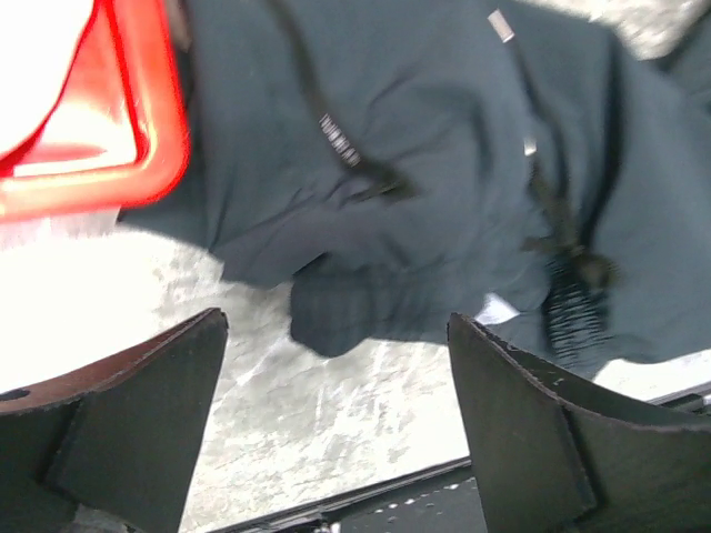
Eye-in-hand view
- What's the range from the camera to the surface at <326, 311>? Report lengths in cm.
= 18.0
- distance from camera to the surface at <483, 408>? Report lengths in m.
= 0.108
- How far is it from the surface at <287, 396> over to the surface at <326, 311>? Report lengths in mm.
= 111
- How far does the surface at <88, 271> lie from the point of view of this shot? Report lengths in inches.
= 8.5
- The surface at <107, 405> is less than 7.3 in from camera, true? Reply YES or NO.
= YES
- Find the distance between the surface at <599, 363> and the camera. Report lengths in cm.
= 29.5
